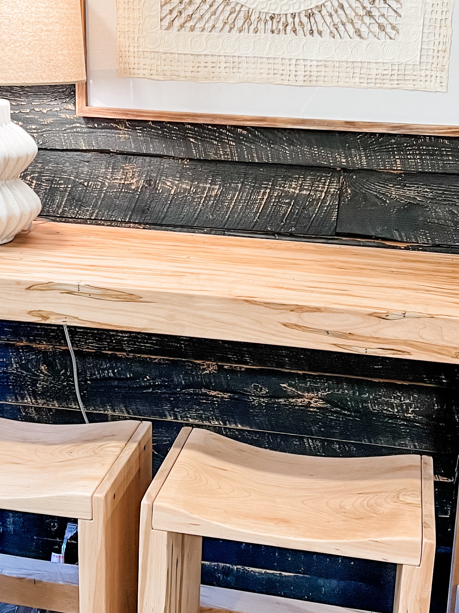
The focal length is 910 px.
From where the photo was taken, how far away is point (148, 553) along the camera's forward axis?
1.45 metres

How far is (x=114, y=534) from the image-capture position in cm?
151

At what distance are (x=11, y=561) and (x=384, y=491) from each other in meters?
0.91

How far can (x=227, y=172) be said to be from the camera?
73.1 inches

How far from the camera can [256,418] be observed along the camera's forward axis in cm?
199

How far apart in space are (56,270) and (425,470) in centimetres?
72

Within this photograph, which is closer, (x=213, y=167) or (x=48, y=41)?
(x=48, y=41)

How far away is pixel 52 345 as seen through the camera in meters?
2.04

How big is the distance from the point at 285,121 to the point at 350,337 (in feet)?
1.83

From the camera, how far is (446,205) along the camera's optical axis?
5.88 feet

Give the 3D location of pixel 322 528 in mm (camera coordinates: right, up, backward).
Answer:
(141, -336, -1399)

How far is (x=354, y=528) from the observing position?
1400 millimetres

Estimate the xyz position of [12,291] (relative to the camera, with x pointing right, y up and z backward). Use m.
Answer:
(-0.36, 0.03, -1.49)

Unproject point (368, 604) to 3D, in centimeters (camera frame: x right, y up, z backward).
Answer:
(31, -66, -204)

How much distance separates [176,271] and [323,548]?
514 mm

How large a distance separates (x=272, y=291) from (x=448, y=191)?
1.74 ft

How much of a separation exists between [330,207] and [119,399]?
0.65 meters

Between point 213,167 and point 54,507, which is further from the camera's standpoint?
point 213,167

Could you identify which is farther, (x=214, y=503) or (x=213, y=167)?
(x=213, y=167)

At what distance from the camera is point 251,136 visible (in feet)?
5.99

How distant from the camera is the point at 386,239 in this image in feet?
6.00
